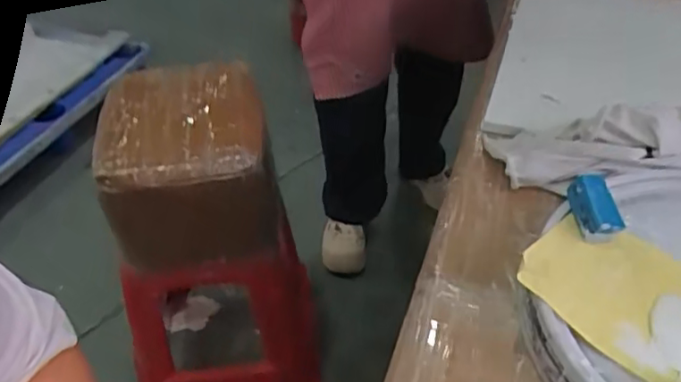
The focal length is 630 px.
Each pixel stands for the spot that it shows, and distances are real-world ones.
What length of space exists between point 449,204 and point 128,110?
26.23 inches

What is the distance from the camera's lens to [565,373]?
41.2cm

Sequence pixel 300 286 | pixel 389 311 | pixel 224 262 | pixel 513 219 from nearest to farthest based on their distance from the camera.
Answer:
pixel 513 219 < pixel 224 262 < pixel 300 286 < pixel 389 311

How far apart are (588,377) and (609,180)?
20.5 centimetres

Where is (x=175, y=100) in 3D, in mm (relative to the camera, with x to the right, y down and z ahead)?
(-267, -147, 1013)

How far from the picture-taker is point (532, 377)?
43.8 cm

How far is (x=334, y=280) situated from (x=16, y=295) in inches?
48.78

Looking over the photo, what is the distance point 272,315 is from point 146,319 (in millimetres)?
224

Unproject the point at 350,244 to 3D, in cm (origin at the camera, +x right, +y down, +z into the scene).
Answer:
(2.6, 13.4, 157.8)

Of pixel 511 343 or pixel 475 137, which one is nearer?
pixel 511 343

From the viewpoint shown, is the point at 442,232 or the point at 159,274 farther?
the point at 159,274

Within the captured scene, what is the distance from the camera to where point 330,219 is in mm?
1590

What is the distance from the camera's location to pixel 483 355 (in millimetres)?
464

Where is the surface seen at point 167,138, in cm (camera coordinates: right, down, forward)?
(-26.2, -7.9, 94.7)

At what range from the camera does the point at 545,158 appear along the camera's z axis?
0.58 metres

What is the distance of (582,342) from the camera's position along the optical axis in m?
0.42

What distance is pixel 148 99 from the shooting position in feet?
3.37

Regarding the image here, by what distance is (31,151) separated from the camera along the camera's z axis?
6.447ft

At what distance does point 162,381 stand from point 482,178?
0.83 meters

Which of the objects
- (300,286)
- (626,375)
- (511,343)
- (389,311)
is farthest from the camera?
(389,311)

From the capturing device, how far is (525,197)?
1.937ft

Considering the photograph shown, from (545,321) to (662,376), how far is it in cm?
7.9

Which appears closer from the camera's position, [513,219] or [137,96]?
[513,219]
